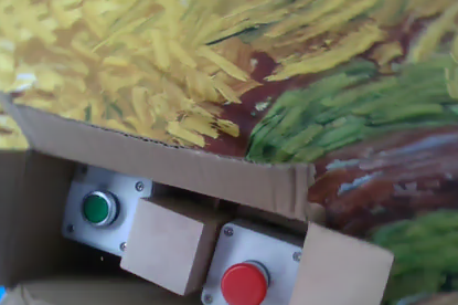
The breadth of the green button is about 20 mm.
